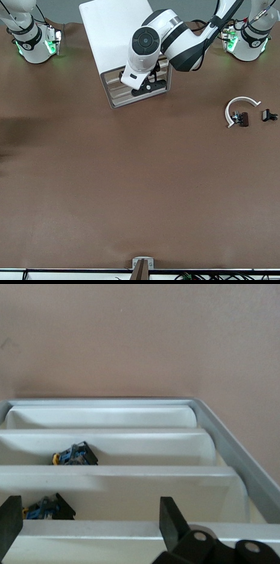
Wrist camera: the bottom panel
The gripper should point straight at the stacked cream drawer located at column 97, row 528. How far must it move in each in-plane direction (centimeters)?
0.5 centimetres right, 0.8 centimetres down
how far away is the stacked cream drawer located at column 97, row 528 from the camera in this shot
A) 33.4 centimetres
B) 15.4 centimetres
B
